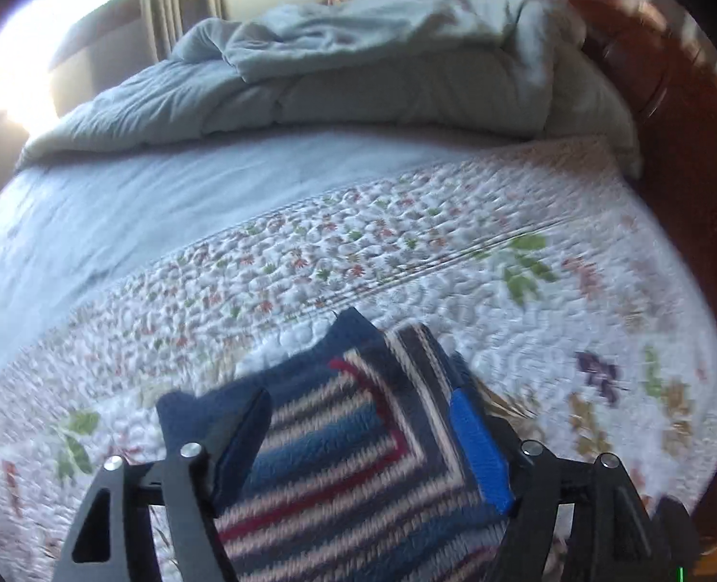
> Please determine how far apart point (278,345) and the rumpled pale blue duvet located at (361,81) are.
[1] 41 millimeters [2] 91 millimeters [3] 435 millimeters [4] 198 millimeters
[3]
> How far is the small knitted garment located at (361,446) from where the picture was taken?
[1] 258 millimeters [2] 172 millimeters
[2]
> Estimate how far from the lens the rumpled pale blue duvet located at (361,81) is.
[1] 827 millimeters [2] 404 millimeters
[2]
